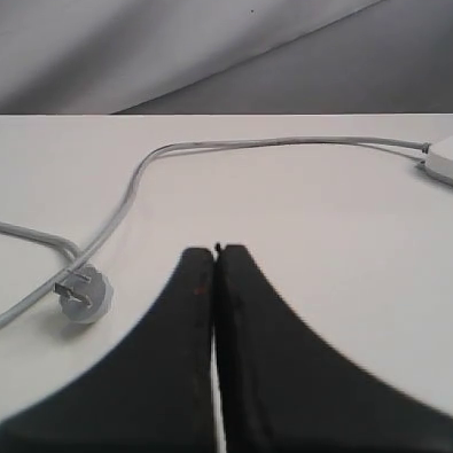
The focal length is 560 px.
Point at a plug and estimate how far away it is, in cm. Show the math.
Position in the image: (85, 293)
Edges: (68, 274), (101, 317)
Span in pixels = √((101 − 68)² + (317 − 274)²) = 54 px
Real span ≈ 3.8 cm
Depth = focal length × real span / span in pixels = 560 × 3.8 / 54 = 39.4 cm
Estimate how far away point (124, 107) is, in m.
1.04
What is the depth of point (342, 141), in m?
0.66
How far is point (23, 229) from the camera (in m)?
0.48
